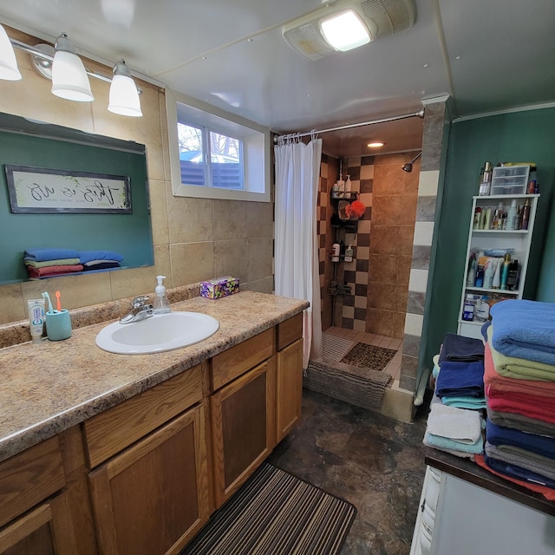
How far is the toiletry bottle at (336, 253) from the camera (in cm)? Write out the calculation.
Edge pixels: (337, 242), (335, 262)
True size ≈ 21.4 cm
Size in pixels = sqrt((337 - 335)^2 + (262 - 242)^2) = 20 px
Focal length ≈ 300 px
Depth = focal length * true size / size in pixels = 300 * 21.4 / 20 = 321.0 cm
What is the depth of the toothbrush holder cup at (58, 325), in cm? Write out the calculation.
Edge pixels: (56, 309), (56, 341)
True size ≈ 12.0 cm
Size in pixels = 341 - 309 = 32 px
Depth = focal length * true size / size in pixels = 300 * 12.0 / 32 = 112.5 cm
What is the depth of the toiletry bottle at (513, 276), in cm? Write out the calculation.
Edge pixels: (514, 259), (511, 290)
True size ≈ 20.1 cm
Size in pixels = sqrt((514 - 511)^2 + (290 - 259)^2) = 31 px
Depth = focal length * true size / size in pixels = 300 * 20.1 / 31 = 194.5 cm
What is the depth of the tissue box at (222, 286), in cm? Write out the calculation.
Edge pixels: (199, 293), (239, 283)
True size ≈ 24.3 cm
Size in pixels = sqrt((239 - 199)^2 + (293 - 283)^2) = 41 px
Depth = focal length * true size / size in pixels = 300 * 24.3 / 41 = 177.8 cm
